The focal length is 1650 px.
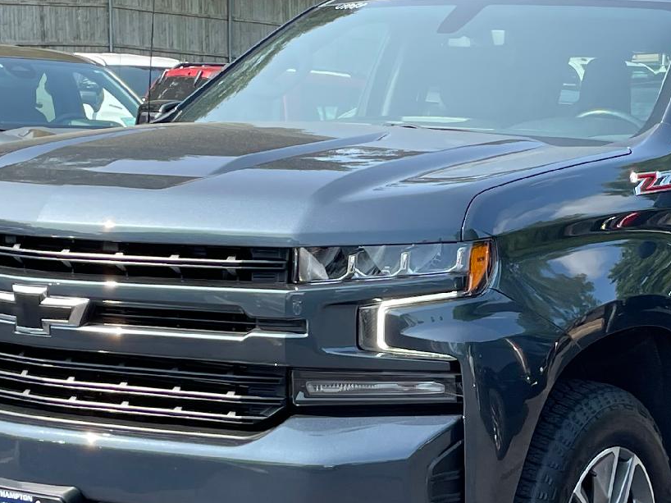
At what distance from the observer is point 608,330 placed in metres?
3.98

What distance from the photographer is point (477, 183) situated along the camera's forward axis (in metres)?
3.84

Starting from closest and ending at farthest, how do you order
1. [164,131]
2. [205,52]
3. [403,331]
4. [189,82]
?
1. [403,331]
2. [164,131]
3. [189,82]
4. [205,52]

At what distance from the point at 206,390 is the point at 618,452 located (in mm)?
1086

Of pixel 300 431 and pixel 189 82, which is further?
pixel 189 82

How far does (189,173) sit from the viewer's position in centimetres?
397

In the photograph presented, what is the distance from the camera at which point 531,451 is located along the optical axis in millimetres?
3808

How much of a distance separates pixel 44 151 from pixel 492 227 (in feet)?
4.38

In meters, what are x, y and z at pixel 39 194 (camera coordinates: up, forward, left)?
(0.13, 3.94, 0.69)

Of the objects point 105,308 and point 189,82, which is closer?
point 105,308

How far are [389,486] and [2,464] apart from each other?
36.8 inches

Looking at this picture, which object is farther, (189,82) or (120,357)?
(189,82)

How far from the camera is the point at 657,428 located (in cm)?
435

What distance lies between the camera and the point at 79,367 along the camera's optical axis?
384 cm

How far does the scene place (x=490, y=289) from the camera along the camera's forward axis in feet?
12.1

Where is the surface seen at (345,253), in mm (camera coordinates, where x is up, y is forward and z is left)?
(-6, 3629, -23)

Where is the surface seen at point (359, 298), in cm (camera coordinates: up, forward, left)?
(-10, 359, -5)

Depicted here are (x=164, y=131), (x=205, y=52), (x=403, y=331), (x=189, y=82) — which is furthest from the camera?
(x=205, y=52)

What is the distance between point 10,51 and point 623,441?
6927mm

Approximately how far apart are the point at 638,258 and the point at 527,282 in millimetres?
526

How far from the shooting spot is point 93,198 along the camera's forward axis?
385 centimetres

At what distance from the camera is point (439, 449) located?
3.55 metres

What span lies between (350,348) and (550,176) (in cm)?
76
